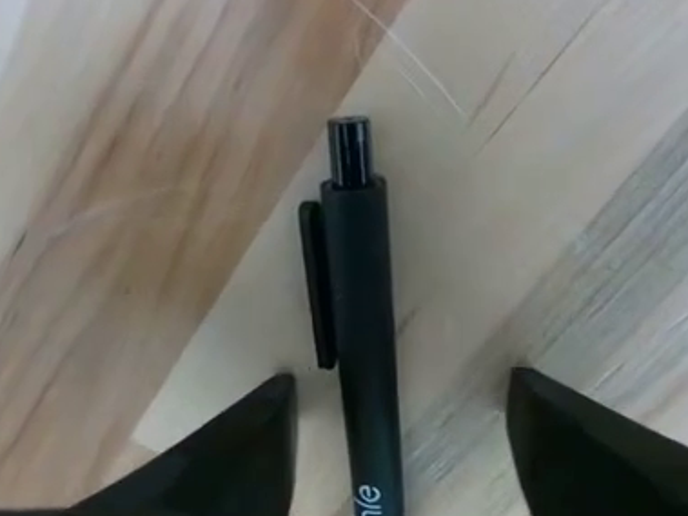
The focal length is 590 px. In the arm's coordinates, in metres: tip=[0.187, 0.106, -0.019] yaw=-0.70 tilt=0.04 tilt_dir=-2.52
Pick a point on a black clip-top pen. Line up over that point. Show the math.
Black clip-top pen: at (345, 220)
Where the gripper would land: (399, 396)
Error right in the picture ≈ -0.010 m
Error up in the picture ≈ 0.036 m
Picture right, in the arm's axes = (cos(yaw), sin(yaw)) = (cos(-0.70), sin(-0.70)) = (0.765, -0.644)
Picture up, in the arm's axes = (-sin(yaw), cos(yaw)) = (0.644, 0.765)
Move = error right × picture right + error up × picture up = -0.010 × (0.765, -0.644) + 0.036 × (0.644, 0.765) = (0.016, 0.034) m
Target = tip + move = (0.187, 0.106) + (0.016, 0.034) = (0.203, 0.140) m
Distance to move = √(0.016² + 0.034²) = 0.038 m
Lined up already (within 0.02 m)? 0.038 ≥ 0.02, so no
